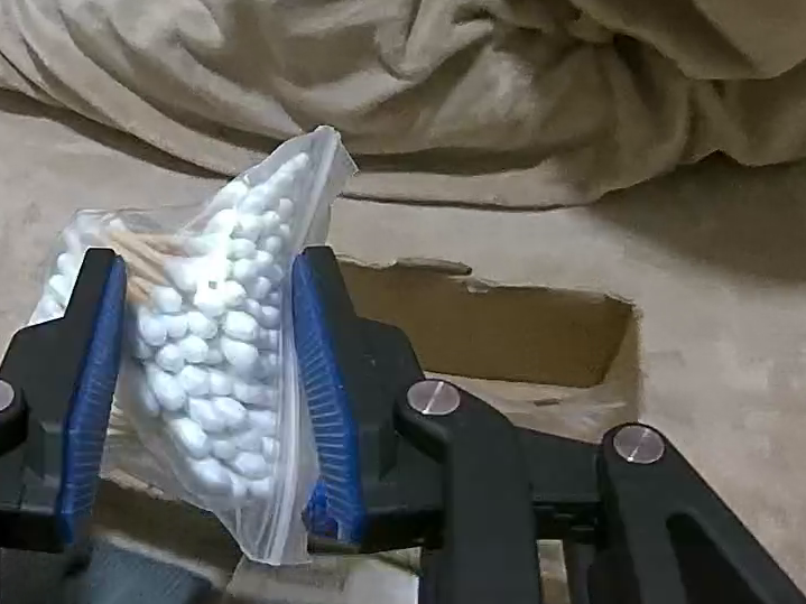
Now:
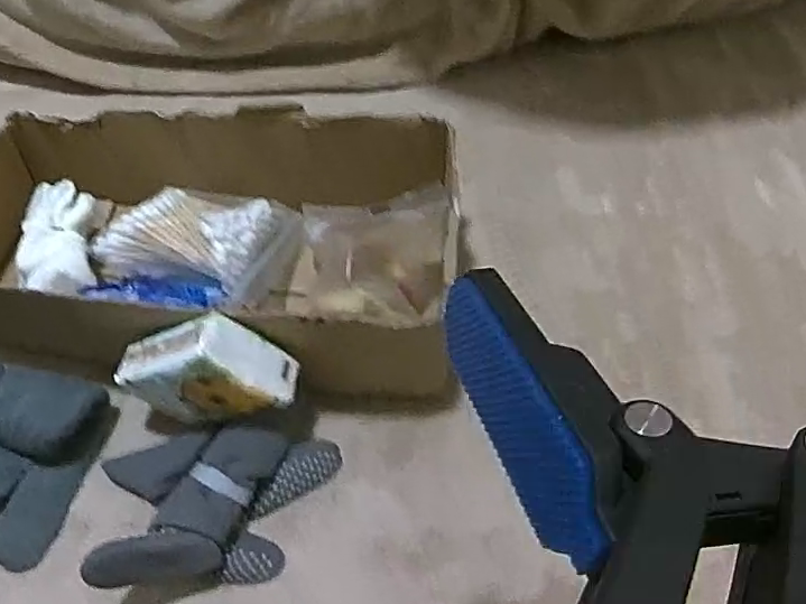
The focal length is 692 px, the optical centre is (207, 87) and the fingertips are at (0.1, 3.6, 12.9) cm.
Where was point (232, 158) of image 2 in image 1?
[374, 304]
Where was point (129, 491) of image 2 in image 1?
out of view
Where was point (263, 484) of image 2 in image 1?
out of view
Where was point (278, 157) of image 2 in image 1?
[430, 311]
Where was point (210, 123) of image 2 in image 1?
[356, 270]
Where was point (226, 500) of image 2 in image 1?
out of view
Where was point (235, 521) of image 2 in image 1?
out of view
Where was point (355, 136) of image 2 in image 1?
[526, 304]
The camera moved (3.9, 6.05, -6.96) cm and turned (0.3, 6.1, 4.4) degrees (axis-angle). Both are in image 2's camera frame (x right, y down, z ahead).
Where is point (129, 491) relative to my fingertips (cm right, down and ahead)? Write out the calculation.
Match in image 1: out of view, so can't triangulate
Estimated depth ≈ 26.6 cm
Right of the camera ≈ -3.4 cm
Down from the camera ≈ 17.8 cm
From the fingertips = (right, down, depth) − fingertips = (-3.4, 17.8, 26.6) − (0.1, 3.6, 12.9) = (-3.5, 14.2, 13.7) cm
Would the fingertips close on that exact spot? no
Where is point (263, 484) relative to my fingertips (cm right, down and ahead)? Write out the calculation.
Match in image 1: out of view, so can't triangulate
Estimated depth ≈ 24.8 cm
Right of the camera ≈ 2.3 cm
Down from the camera ≈ 16.2 cm
From the fingertips = (right, down, depth) − fingertips = (2.3, 16.2, 24.8) − (0.1, 3.6, 12.9) = (2.2, 12.6, 11.9) cm
Would the fingertips close on that exact spot? no
